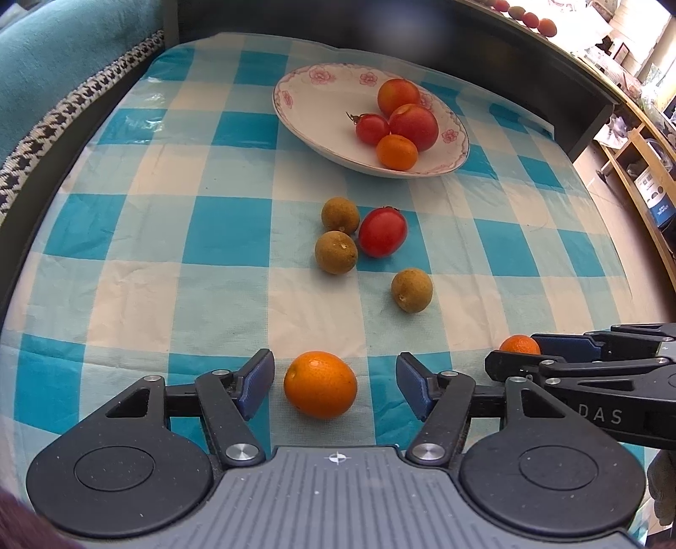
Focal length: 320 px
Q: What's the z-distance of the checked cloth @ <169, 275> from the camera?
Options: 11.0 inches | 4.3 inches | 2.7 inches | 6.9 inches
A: 6.9 inches
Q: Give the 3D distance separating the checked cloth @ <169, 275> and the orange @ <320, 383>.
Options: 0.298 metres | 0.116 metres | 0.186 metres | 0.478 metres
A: 0.116 metres
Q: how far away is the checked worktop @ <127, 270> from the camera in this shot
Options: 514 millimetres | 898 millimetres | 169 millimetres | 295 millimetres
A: 169 millimetres
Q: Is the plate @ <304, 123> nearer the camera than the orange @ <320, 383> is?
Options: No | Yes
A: No
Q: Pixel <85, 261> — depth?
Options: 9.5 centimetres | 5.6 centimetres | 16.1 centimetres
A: 16.1 centimetres
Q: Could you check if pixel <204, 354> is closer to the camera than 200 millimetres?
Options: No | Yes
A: Yes
